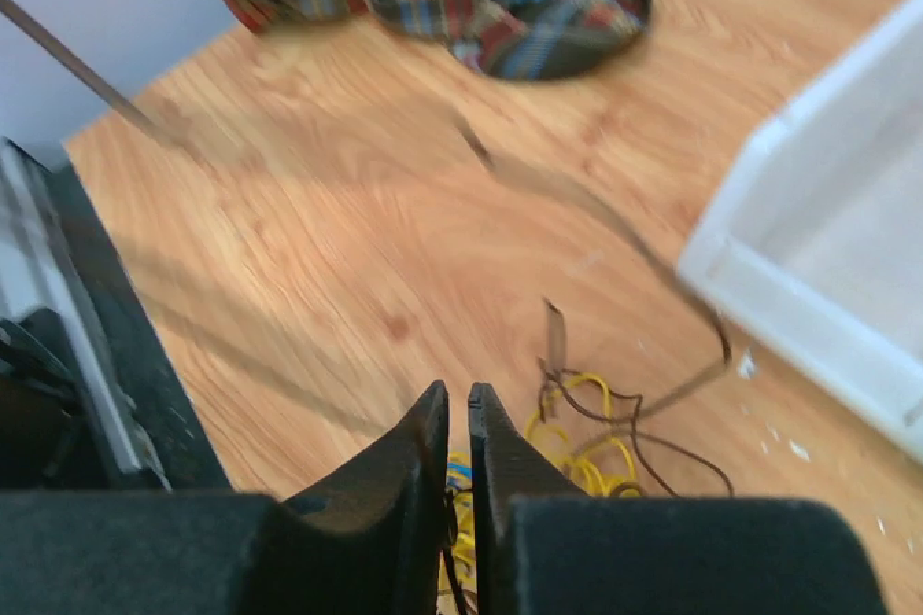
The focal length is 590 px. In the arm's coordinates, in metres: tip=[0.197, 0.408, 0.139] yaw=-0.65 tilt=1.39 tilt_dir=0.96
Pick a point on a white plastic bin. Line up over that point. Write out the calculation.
White plastic bin: pixel (881, 249)
Going straight down, the gripper lands at: (536, 508)
Error right in the image ~ 0.168 m
Error up in the image ~ 0.109 m
Image right, in the arm's axes = (cos(yaw), sin(yaw)) = (cos(-0.65), sin(-0.65)) = (0.796, -0.605)
Image up, in the arm's axes = (-sin(yaw), cos(yaw)) = (0.605, 0.796)
Move = error right * image right + error up * image up = 0.168 * (0.796, -0.605) + 0.109 * (0.605, 0.796) = (0.200, -0.015) m
Target = tip + move = (0.197, 0.408) + (0.200, -0.015) = (0.397, 0.393) m
Length of the move = sqrt(0.200**2 + (-0.015)**2) = 0.201 m
Lined up before the move (within 0.02 m)? 0.201 >= 0.02, so no
